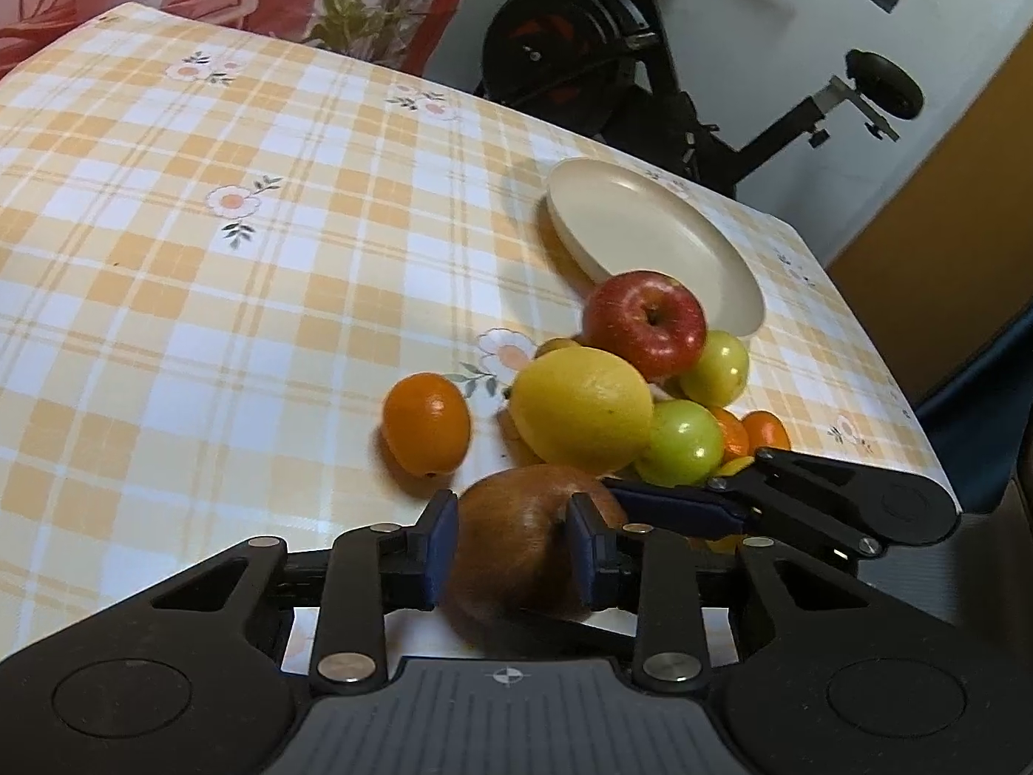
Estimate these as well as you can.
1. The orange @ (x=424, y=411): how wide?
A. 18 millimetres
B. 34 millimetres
B. 34 millimetres
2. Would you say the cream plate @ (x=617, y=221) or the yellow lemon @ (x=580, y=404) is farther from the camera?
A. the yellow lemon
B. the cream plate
B. the cream plate
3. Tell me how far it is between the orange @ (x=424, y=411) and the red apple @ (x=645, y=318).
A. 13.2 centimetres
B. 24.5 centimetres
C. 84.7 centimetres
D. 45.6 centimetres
A. 13.2 centimetres
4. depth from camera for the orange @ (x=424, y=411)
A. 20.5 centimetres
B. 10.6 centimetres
A. 20.5 centimetres
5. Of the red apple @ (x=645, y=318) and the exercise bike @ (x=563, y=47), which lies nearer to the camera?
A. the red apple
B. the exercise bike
A. the red apple
